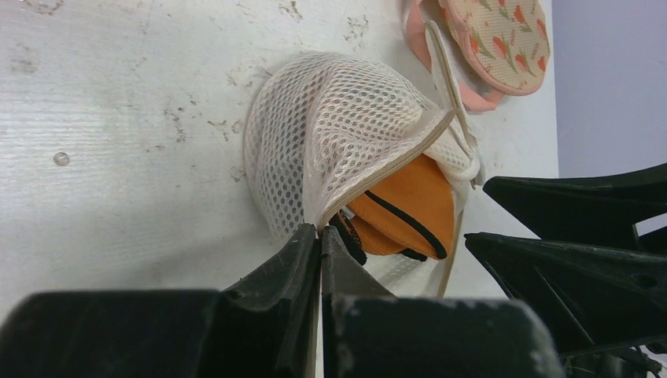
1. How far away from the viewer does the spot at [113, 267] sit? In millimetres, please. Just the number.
187
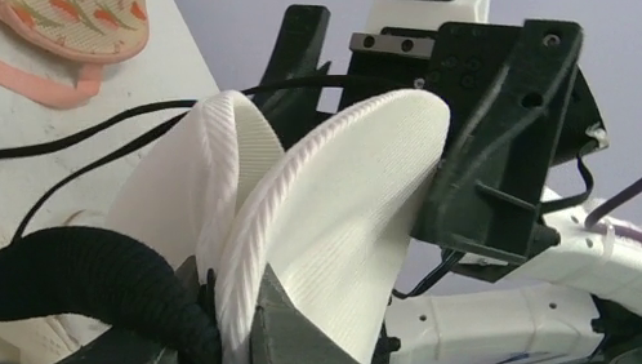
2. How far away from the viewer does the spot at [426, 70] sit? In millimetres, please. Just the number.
283
